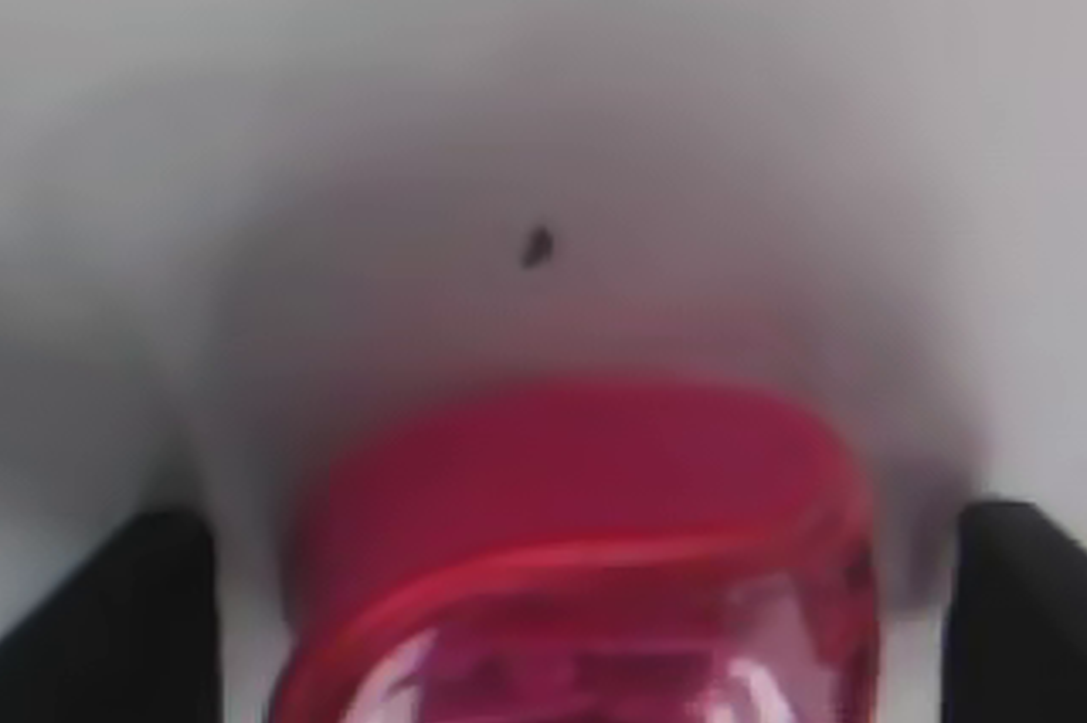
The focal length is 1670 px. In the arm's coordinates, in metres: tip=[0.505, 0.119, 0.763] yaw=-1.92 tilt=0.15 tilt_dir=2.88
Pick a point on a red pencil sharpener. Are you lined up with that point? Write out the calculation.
Red pencil sharpener: at (572, 707)
Where the gripper would land: (581, 625)
Error right in the image ≈ -0.001 m
Error up in the image ≈ 0.007 m (measured parallel to the ground, though from here the point appears below the landing spot)
Image right, in the arm's axes = (cos(yaw), sin(yaw)) = (cos(-1.92), sin(-1.92)) = (-0.342, -0.940)
Image up, in the arm's axes = (-sin(yaw), cos(yaw)) = (0.940, -0.342)
Move = error right * image right + error up * image up = -0.001 * (-0.342, -0.940) + 0.007 * (0.940, -0.342) = (0.007, -0.001) m
Goal = tip + move = (0.505, 0.119) + (0.007, -0.001) = (0.512, 0.118) m
Distance to move = sqrt(0.007^2 + (-0.001)^2) = 0.007 m
Lined up (within 0.02 m)? 0.007 < 0.02, so yes
